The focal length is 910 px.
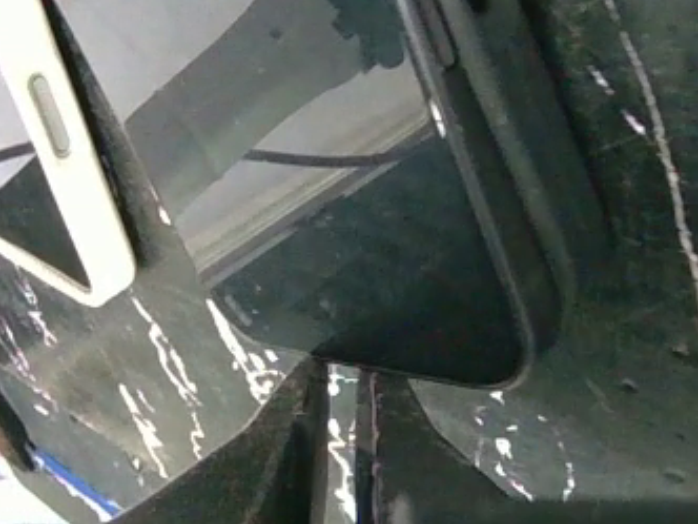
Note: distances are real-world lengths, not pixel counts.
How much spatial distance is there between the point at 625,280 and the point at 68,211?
0.13 meters

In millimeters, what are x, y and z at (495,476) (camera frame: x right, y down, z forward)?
(27, 39, 166)

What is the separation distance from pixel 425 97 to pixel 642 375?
52 millimetres

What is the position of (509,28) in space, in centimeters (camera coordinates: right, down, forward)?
(1.8, -2.6, 10.1)

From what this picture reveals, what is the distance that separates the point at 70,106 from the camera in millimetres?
184

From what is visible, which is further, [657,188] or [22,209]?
[22,209]

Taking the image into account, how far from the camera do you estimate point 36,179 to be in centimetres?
20.3

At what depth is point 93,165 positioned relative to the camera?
0.19 m

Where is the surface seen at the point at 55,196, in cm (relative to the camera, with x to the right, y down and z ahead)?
(-6.2, -1.4, 19.7)

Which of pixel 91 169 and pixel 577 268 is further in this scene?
pixel 91 169

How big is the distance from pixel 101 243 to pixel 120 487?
196mm

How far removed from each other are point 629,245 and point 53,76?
11.8 centimetres

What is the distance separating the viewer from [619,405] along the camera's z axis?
0.13 m

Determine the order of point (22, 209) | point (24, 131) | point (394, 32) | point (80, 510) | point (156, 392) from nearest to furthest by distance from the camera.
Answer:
1. point (394, 32)
2. point (24, 131)
3. point (22, 209)
4. point (156, 392)
5. point (80, 510)

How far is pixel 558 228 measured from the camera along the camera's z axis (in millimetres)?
106

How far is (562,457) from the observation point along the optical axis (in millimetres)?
149

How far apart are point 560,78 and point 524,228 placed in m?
0.02

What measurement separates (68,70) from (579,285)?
118 millimetres

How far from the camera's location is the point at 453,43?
100mm

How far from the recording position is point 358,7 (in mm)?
103

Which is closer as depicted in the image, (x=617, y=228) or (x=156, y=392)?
(x=617, y=228)

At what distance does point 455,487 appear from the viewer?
0.09 meters

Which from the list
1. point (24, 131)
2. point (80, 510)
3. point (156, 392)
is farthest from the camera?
point (80, 510)
